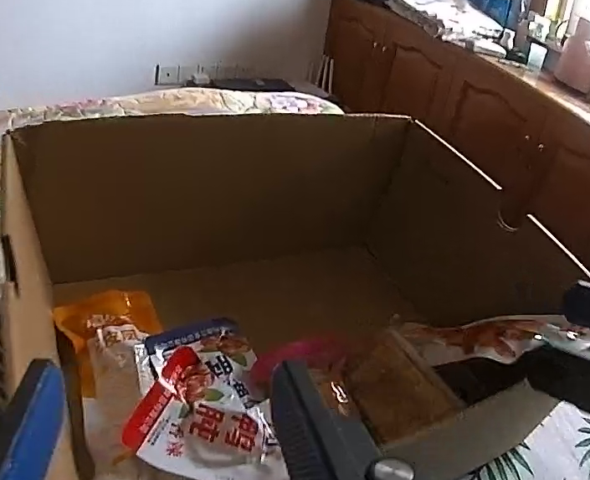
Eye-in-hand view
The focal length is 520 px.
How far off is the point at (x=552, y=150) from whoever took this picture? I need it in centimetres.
136.1 centimetres.
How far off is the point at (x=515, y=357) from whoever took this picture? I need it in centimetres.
24.4 centimetres.
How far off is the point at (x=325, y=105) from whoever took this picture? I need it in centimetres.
141.5 centimetres.
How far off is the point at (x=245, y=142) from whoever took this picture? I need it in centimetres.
34.9 centimetres.
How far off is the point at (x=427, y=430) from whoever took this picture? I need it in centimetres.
16.7 centimetres.
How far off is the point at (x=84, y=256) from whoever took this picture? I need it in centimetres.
34.1 centimetres.
